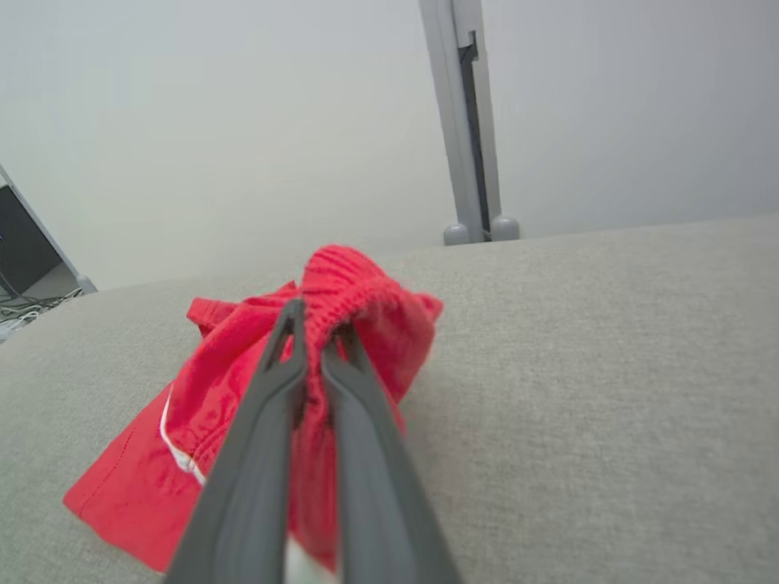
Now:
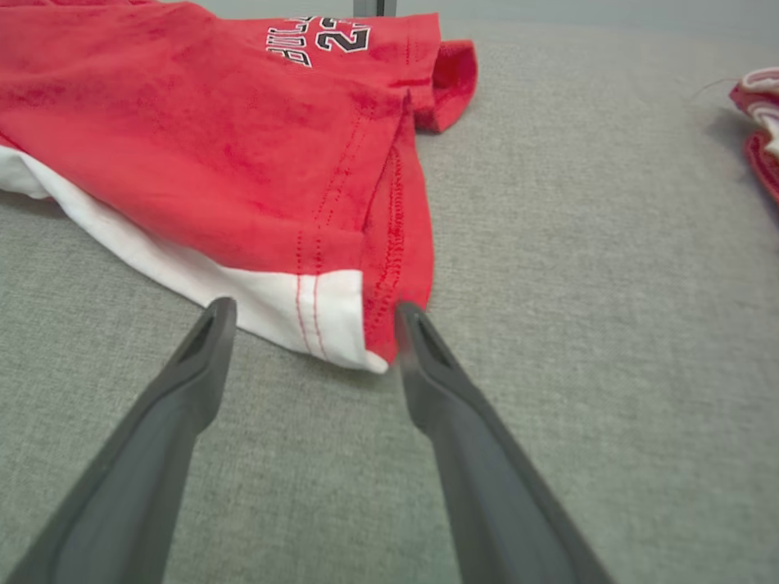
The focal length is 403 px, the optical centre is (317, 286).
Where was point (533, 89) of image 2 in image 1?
[767, 402]
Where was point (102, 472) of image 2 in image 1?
on the gripper
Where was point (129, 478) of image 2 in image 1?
on the gripper
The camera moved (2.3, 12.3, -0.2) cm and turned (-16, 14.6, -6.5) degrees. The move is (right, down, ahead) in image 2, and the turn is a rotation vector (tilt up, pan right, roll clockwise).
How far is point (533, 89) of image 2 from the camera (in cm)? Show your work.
In image 1: (767, 402)
Lens distortion: too large to triangulate
Estimated depth ≈ 21.6 cm
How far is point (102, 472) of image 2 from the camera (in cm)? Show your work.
In image 1: it moves with the camera, so can't triangulate
Estimated depth ≈ 6.1 cm
